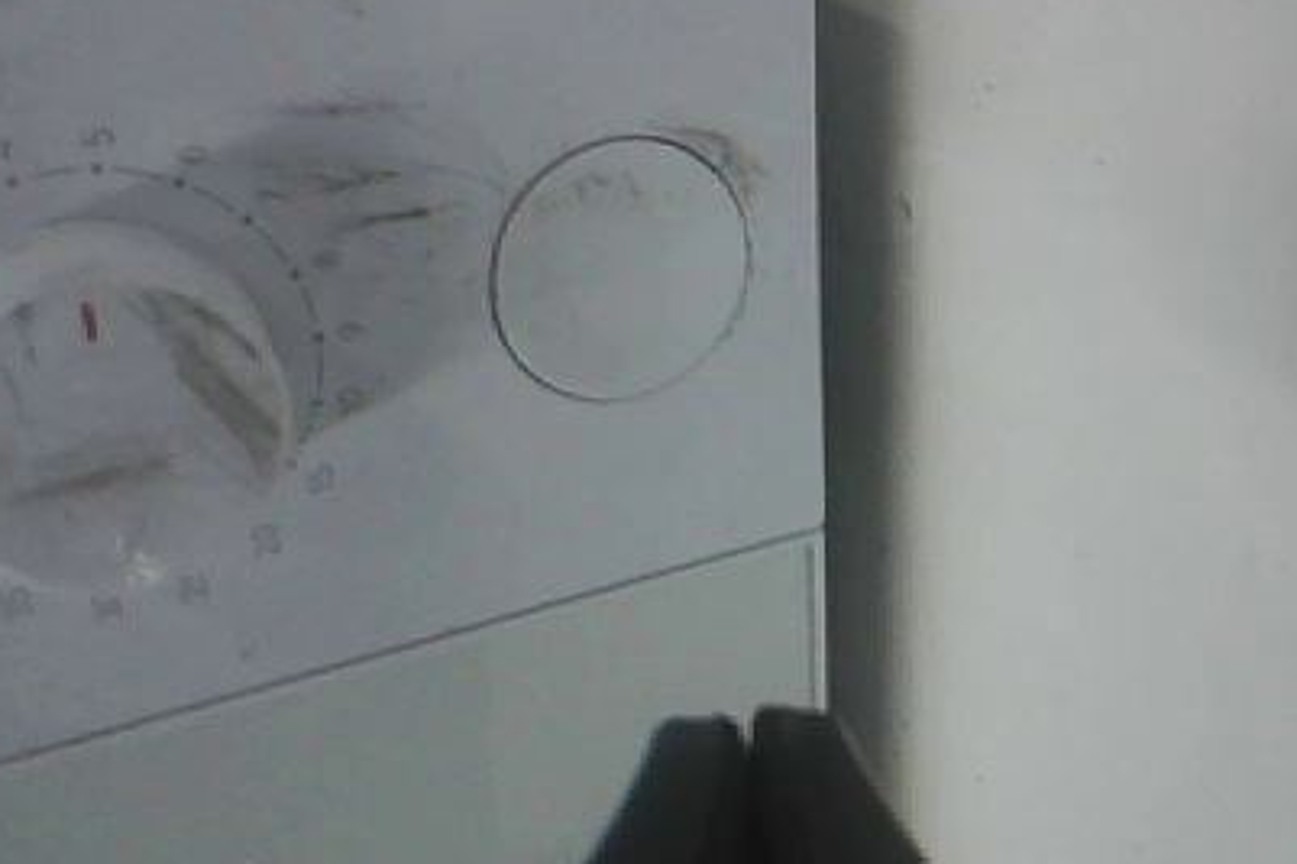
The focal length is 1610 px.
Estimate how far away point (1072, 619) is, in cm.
21.2
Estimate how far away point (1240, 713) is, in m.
0.18
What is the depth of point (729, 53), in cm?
20.1
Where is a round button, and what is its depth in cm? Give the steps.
Pixel: (625, 273)
Endpoints: (621, 137), (621, 399)
Apparent size = 399 - 137 = 262 px
Actual size ≈ 3.5 cm
Distance = focal length · actual size / apparent size = 1610 · 3.5 / 262 = 21.5 cm
